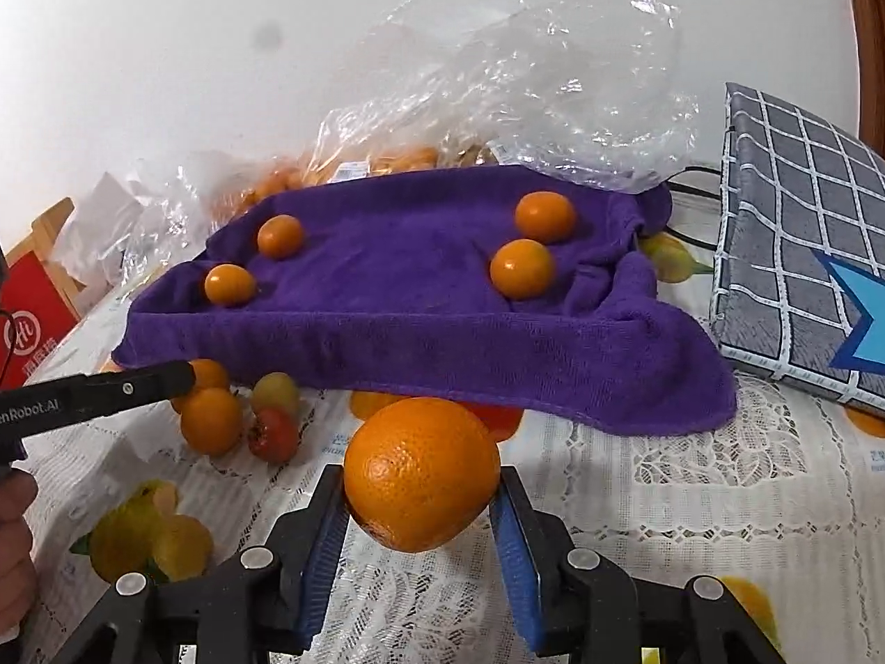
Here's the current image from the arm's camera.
the purple towel @ <386, 300> is the destination; in depth from the camera, the round orange @ <420, 464> goes farther
The purple towel @ <386, 300> is the target; the vertical direction the round orange @ <420, 464> needs to travel in the image is up.
